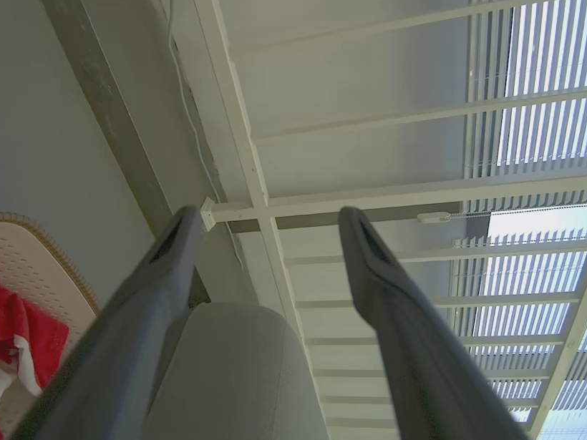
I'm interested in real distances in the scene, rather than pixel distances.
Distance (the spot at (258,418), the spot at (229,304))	25 centimetres
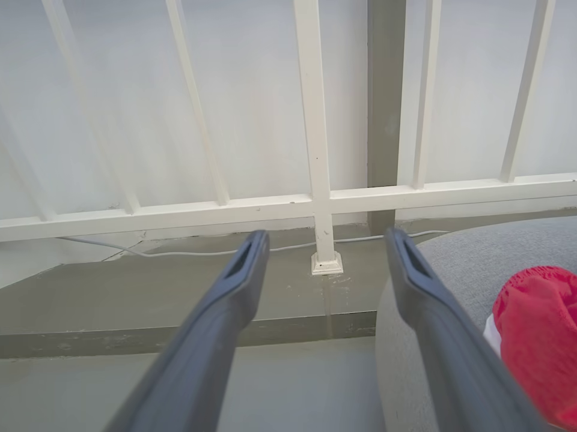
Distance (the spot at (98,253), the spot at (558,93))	136 centimetres
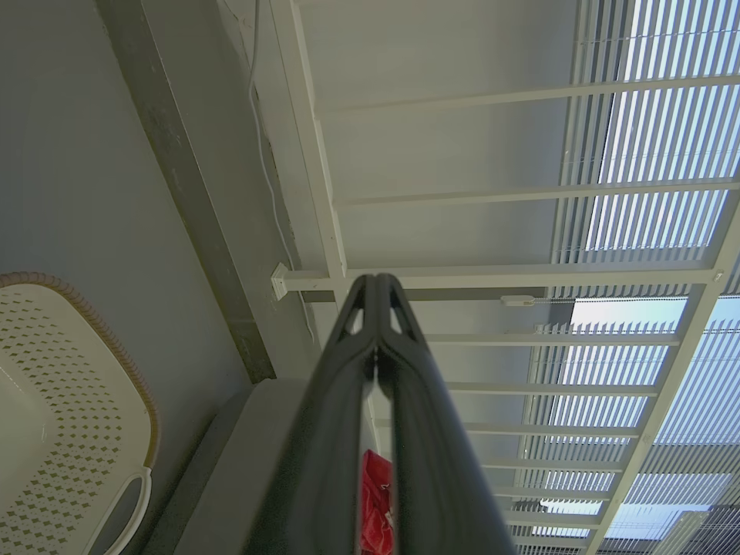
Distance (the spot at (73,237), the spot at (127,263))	10 centimetres
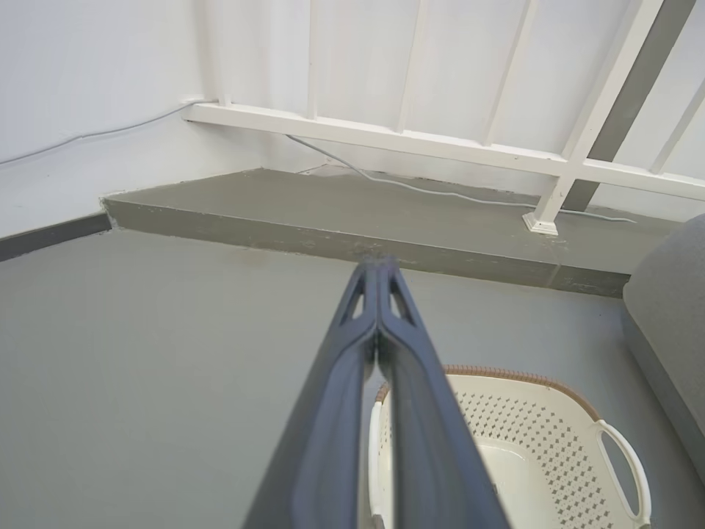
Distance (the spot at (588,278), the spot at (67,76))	113 centimetres
